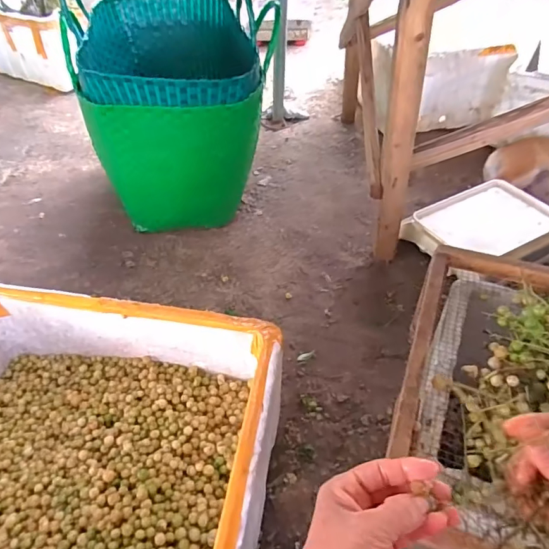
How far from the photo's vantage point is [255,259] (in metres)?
1.215

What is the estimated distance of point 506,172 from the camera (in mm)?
1322

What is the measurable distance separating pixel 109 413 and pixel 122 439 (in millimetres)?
60

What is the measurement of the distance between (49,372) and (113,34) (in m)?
1.016

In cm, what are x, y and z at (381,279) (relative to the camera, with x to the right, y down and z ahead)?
(27.3, 1.2, 116.0)

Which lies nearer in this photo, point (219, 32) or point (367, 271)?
point (367, 271)

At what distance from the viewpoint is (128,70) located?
137.0 cm

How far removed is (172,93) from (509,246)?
94.6 cm

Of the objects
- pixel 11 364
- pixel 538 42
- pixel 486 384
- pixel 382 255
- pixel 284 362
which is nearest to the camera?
pixel 486 384

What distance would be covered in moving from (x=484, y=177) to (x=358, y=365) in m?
0.830

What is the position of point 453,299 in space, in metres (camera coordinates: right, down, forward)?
(0.288, 0.040, 0.733)

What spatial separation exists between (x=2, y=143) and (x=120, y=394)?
1271mm

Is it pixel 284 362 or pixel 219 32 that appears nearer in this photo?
pixel 284 362

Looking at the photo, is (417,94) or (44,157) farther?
(44,157)

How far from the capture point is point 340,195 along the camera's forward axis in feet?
4.600

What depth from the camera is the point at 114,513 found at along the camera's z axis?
1.928 feet

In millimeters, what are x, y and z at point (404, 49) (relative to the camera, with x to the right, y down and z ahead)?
(235, -409, 822)

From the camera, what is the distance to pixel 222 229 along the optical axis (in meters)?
1.307

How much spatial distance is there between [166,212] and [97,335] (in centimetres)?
55.2

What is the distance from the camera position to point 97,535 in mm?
569

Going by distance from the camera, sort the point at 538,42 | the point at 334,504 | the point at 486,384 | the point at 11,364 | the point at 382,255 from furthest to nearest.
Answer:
the point at 538,42, the point at 382,255, the point at 11,364, the point at 486,384, the point at 334,504

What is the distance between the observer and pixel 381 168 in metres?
1.028

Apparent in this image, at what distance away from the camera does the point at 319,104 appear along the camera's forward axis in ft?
5.855
